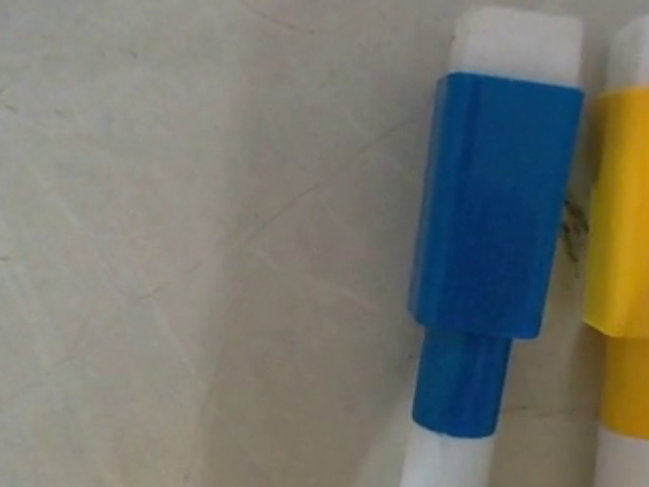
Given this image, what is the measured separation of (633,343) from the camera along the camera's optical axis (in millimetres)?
78

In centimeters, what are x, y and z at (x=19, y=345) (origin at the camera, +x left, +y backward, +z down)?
(3.3, -8.5, 1.1)

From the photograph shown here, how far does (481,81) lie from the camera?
0.071 m

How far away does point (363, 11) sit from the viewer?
0.082 metres

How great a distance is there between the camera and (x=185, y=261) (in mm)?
84

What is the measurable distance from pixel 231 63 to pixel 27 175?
0.024 meters

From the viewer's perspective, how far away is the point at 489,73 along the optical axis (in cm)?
7.3

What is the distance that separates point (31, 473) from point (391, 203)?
0.050m

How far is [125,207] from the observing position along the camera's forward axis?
0.275 feet

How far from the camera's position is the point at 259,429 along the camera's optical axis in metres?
0.086

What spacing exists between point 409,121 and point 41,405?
0.050 metres

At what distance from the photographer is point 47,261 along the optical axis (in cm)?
8.4

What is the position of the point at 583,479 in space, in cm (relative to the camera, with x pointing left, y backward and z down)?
(-3.0, -8.8, 2.7)

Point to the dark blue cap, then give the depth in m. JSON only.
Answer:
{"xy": [495, 207], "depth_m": 0.071}
